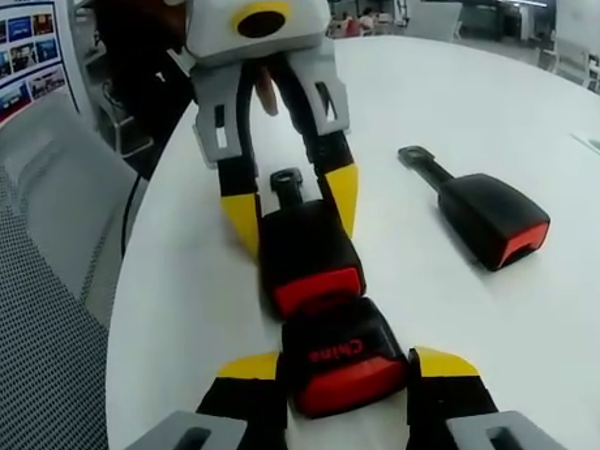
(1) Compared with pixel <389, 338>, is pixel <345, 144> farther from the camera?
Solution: Yes.
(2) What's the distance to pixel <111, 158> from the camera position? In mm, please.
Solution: 293 mm.
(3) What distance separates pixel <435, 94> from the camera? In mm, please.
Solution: 373 mm.
